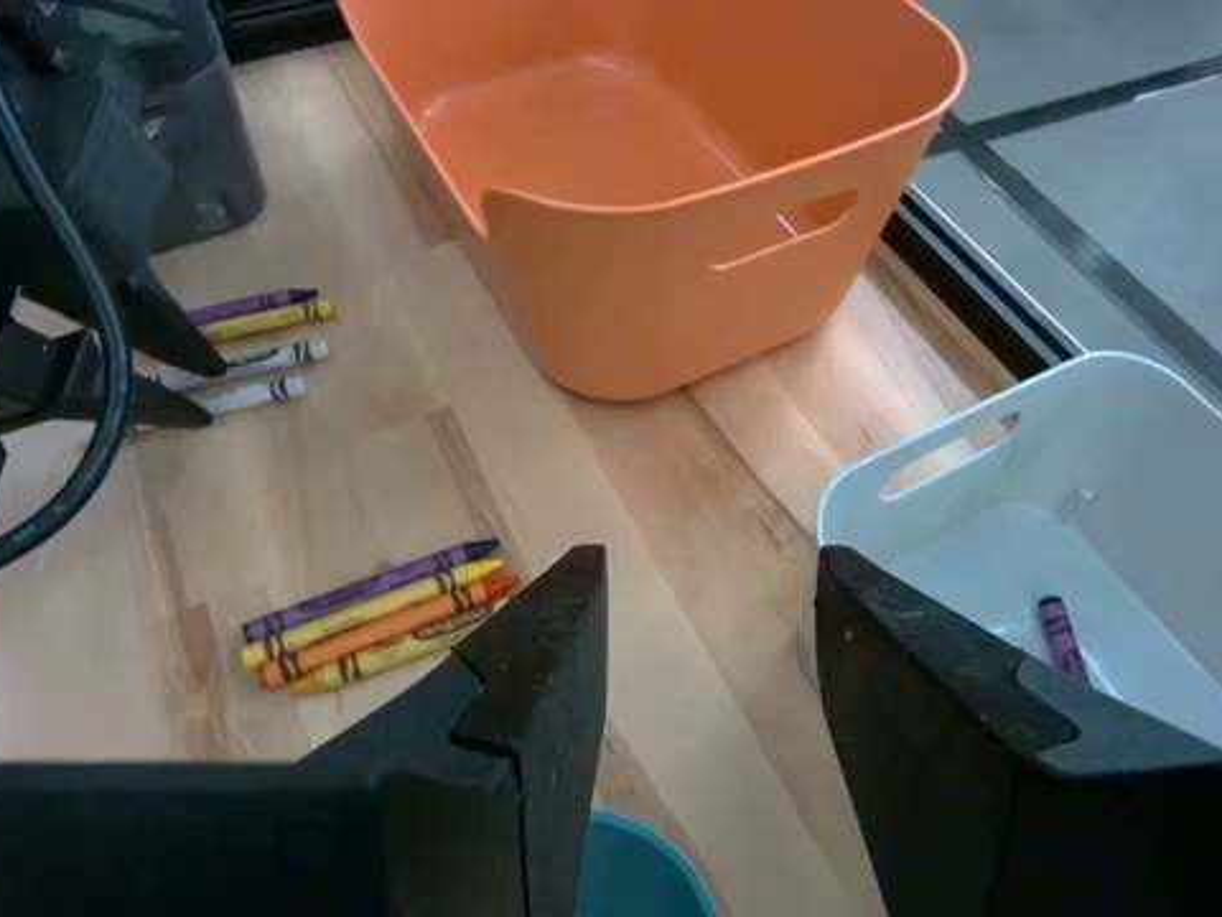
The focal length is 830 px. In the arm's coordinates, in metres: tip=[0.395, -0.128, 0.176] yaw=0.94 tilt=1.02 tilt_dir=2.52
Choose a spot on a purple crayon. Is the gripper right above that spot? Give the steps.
Purple crayon: pixel (469, 551)
Going straight down, the gripper lands at: (686, 882)
Gap right in the picture ≈ -0.078 m
Gap up in the picture ≈ 0.108 m
Picture right, in the arm's axes = (cos(yaw), sin(yaw)) = (cos(0.94), sin(0.94)) = (0.590, 0.808)
Picture up, in the arm's axes = (-sin(yaw), cos(yaw)) = (-0.808, 0.590)
Move = gap right * picture right + gap up * picture up = -0.078 * (0.590, 0.808) + 0.108 * (-0.808, 0.590) = (-0.133, 0.001) m
New position = tip + move = (0.395, -0.128) + (-0.133, 0.001) = (0.262, -0.127) m
Length of the move = sqrt((-0.133)^2 + 0.001^2) = 0.133 m
Lined up (within 0.02 m)? 0.133 >= 0.02, so no
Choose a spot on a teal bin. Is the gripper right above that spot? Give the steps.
Teal bin: pixel (640, 877)
Going straight down, the gripper lands at: (686, 882)
Gap right in the picture ≈ -0.013 m
Gap up in the picture ≈ -0.012 m
Picture right, in the arm's axes = (cos(yaw), sin(yaw)) = (cos(0.94), sin(0.94)) = (0.590, 0.808)
Picture up, in the arm's axes = (-sin(yaw), cos(yaw)) = (-0.808, 0.590)
Move = gap right * picture right + gap up * picture up = -0.013 * (0.590, 0.808) + (-0.012) * (-0.808, 0.590) = (0.002, -0.018) m
New position = tip + move = (0.395, -0.128) + (0.002, -0.018) = (0.397, -0.146) m
Length of the move = sqrt(0.002^2 + (-0.018)^2) = 0.018 m
Lined up (within 0.02 m)? 0.018 < 0.02, so yes
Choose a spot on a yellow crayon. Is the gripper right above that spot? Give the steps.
Yellow crayon: pixel (311, 632)
Going straight down, the gripper lands at: (686, 882)
Gap right in the picture ≈ -0.127 m
Gap up in the picture ≈ 0.074 m
Picture right, in the arm's axes = (cos(yaw), sin(yaw)) = (cos(0.94), sin(0.94)) = (0.590, 0.808)
Picture up, in the arm's axes = (-sin(yaw), cos(yaw)) = (-0.808, 0.590)
Move = gap right * picture right + gap up * picture up = -0.127 * (0.590, 0.808) + 0.074 * (-0.808, 0.590) = (-0.135, -0.059) m
New position = tip + move = (0.395, -0.128) + (-0.135, -0.059) = (0.260, -0.187) m
Length of the move = sqrt((-0.135)^2 + (-0.059)^2) = 0.147 m
Lined up (within 0.02 m)? 0.147 >= 0.02, so no
